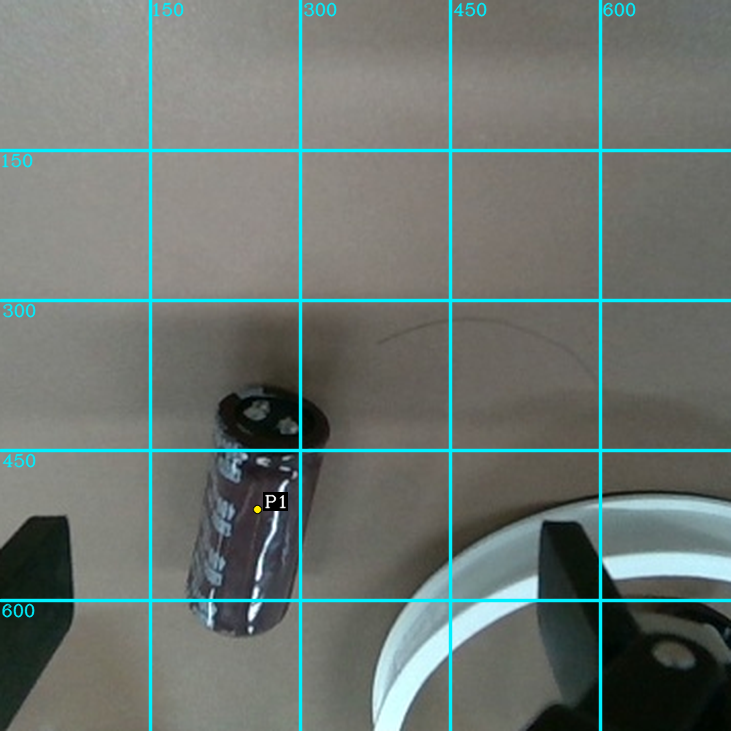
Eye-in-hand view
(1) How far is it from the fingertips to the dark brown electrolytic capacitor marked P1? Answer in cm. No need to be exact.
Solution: ~4 centimeters.
